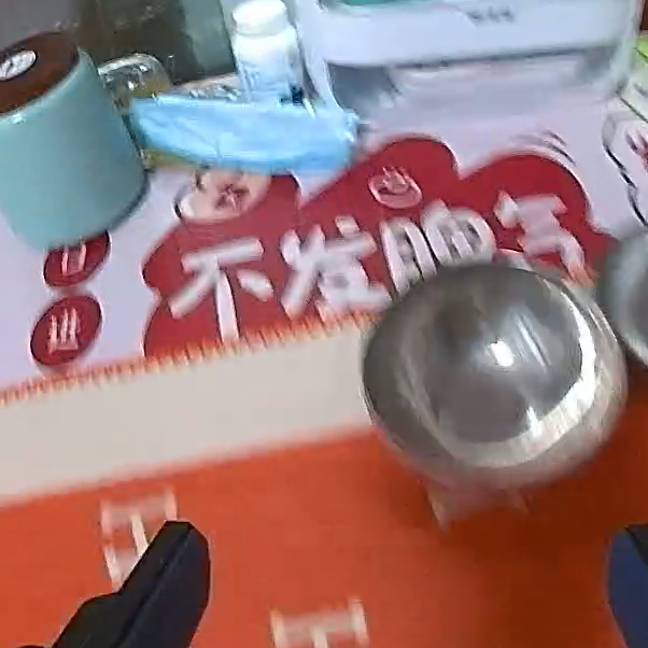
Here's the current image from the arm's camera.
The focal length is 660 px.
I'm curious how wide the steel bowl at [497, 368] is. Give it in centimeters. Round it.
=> 12 cm.
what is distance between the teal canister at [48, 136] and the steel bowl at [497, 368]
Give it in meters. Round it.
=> 0.31 m.
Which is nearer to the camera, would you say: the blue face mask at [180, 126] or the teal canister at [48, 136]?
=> The teal canister.
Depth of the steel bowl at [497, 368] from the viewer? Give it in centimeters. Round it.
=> 32 cm.
